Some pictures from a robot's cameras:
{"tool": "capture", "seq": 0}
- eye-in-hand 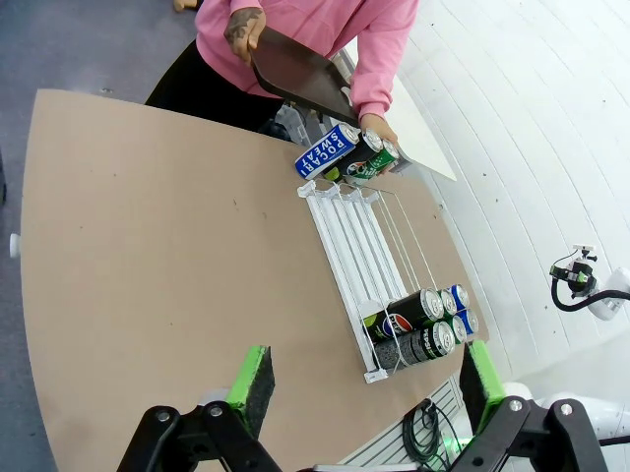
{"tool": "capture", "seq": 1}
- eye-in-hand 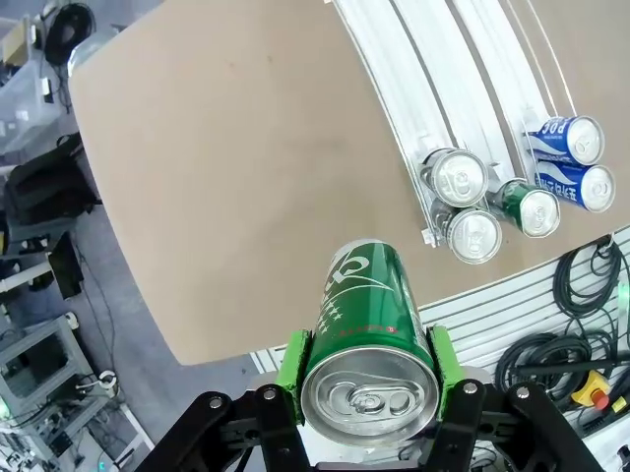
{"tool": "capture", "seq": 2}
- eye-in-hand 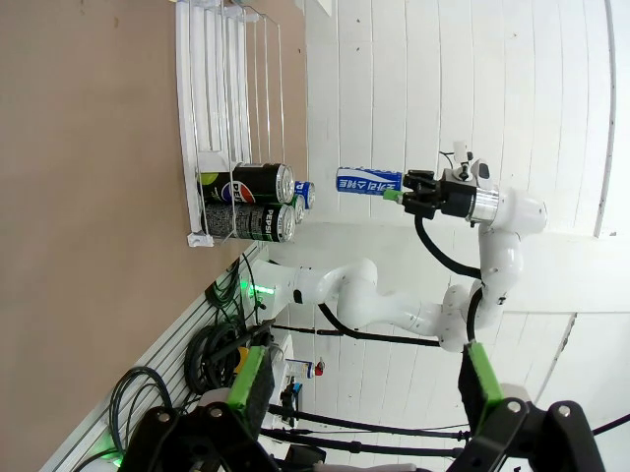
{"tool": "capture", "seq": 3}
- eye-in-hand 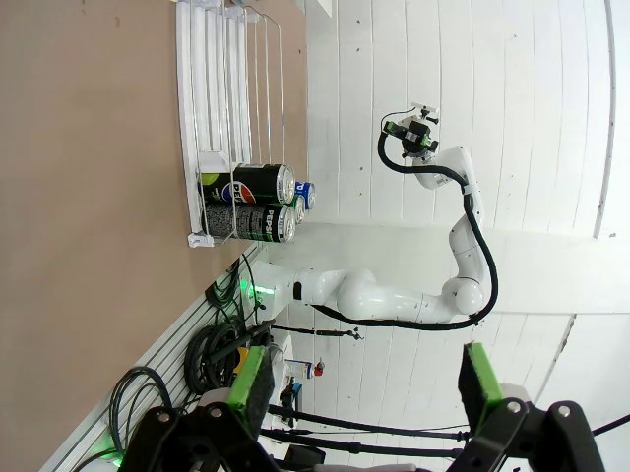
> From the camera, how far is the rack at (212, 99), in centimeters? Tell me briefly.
About 51.6 cm from the camera.
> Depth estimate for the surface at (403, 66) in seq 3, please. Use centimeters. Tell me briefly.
I'd estimate 170.8 cm.
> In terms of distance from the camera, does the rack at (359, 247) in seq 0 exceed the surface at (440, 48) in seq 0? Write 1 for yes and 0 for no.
0
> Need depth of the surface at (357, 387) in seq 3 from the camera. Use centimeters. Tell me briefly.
Close to 241.5 cm.
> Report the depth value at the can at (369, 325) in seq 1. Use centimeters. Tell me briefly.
The depth is 11.9 cm.
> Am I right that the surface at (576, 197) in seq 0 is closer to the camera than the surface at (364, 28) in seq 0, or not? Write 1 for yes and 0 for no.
0
